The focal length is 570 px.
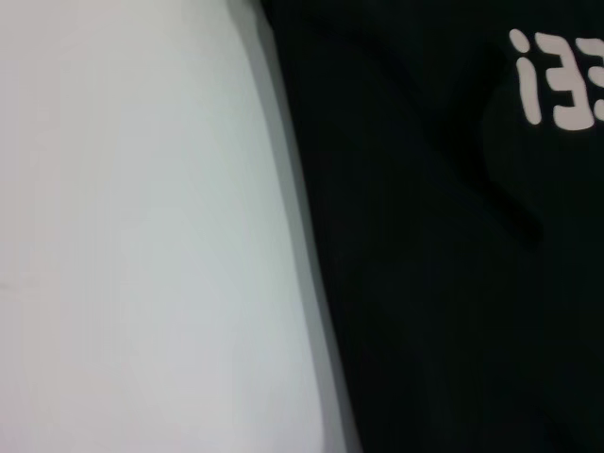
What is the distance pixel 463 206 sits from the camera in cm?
24.1

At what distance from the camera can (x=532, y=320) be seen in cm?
23.9

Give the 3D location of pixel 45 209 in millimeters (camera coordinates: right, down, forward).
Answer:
(-72, -6, 166)

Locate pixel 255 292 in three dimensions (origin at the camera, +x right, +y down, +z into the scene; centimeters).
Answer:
(-1.3, 2.1, 18.9)

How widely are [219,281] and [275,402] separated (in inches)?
1.65

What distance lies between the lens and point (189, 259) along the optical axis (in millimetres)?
181

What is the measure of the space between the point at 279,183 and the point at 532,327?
121 millimetres

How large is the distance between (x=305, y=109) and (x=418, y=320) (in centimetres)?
8.9

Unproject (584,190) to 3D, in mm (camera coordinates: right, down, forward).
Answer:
(139, -19, 280)

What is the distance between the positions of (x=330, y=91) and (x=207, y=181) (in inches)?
2.65

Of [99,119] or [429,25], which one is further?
[429,25]

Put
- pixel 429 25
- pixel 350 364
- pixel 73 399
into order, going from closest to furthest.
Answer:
1. pixel 73 399
2. pixel 350 364
3. pixel 429 25

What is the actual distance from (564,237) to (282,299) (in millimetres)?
145

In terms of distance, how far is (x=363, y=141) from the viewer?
226 mm

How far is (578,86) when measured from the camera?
304mm

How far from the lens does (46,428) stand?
0.15 m

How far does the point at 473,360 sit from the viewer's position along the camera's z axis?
21.7 centimetres

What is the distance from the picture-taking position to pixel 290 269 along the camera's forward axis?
0.20 metres

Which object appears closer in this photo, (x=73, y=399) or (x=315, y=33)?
(x=73, y=399)

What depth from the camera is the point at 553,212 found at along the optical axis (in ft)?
0.87

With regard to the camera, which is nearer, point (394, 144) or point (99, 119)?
point (99, 119)

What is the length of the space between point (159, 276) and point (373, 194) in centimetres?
8.8

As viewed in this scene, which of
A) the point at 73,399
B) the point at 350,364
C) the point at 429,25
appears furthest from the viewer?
the point at 429,25
